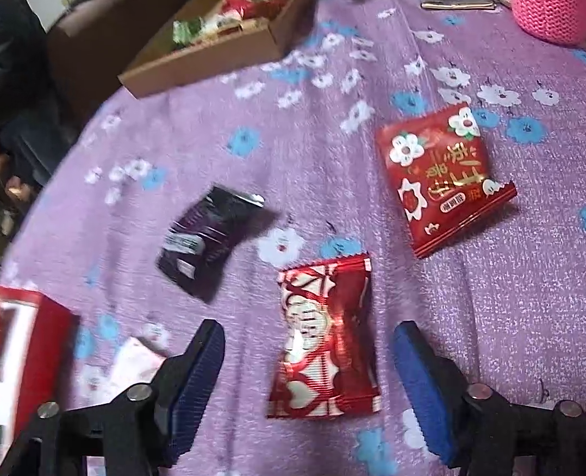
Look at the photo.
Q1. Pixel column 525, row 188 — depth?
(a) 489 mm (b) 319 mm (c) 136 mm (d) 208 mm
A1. c

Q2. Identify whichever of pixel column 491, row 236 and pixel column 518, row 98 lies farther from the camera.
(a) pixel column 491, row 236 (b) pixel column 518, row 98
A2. b

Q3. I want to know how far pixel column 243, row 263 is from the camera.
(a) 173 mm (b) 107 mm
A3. a

